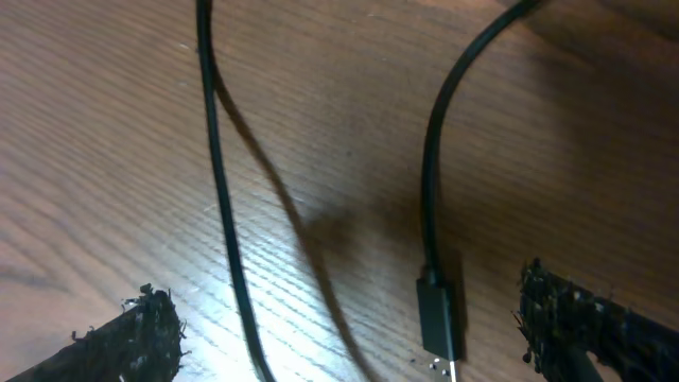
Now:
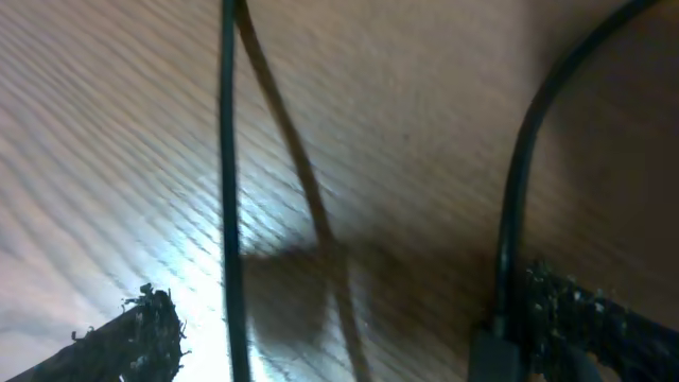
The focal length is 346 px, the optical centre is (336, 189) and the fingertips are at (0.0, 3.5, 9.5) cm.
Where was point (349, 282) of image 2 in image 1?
[325, 266]
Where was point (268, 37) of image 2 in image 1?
[240, 97]
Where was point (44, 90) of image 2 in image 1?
[79, 163]
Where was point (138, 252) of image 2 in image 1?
[165, 272]
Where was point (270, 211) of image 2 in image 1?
[259, 224]
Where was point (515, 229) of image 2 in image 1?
[429, 207]
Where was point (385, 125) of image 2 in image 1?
[332, 147]
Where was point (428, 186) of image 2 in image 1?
[370, 186]
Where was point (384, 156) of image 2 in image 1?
[335, 170]
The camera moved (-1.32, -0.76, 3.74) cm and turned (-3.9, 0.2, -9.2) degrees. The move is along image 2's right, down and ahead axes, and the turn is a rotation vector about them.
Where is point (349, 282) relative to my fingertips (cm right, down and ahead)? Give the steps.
Match in image 1: (325, 266)
Lens distortion: small
With the camera's turn undone = (325, 266) rotated by (3.9, -0.2, 9.2) degrees = (314, 239)
Shift in y = 239 - 282 = -43 px
Pixels from centre = 239 - 189 = 50 px
Depth = (focal length * move down - pixels from centre * move ahead) / shift = (346 * (-0.76) - 50 * 3.74) / (-43) = (-262.96 - 187) / (-43) = -449.96 / (-43) = 10.5 cm
Right of the camera = (x - centre x) * depth / focal length = (349 - 336) * 10.5 / 346 = 0.4 cm
Down from the camera = (y - centre y) * depth / focal length = (282 - 189) * 10.5 / 346 = 2.8 cm
From the fingertips = (right, down, depth) - fingertips = (0.4, 2.8, 10.5) - (0.0, 3.5, 9.5) = (0.4, -0.7, 1.0) cm
Between the fingers? maybe
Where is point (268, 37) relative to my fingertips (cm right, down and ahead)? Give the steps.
Match in image 1: (240, 97)
Lens distortion: small
With the camera's turn undone = (240, 97) rotated by (3.9, -0.2, 9.2) degrees = (255, 57)
Shift in y = 57 - 37 = 20 px
Pixels from centre = 57 - 189 = -132 px
Depth = (focal length * move down - pixels from centre * move ahead) / shift = (346 * (-0.76) - (-132) * 3.74) / 20 = (-262.96 - (-493.68)) / 20 = 230.72 / 20 = 11.5 cm
Right of the camera = (x - centre x) * depth / focal length = (268 - 336) * 11.5 / 346 = -2.3 cm
Down from the camera = (y - centre y) * depth / focal length = (37 - 189) * 11.5 / 346 = -5.1 cm
From the fingertips = (right, down, depth) - fingertips = (-2.3, -5.1, 11.5) - (0.0, 3.5, 9.5) = (-2.3, -8.6, 2.0) cm
Between the fingers? no
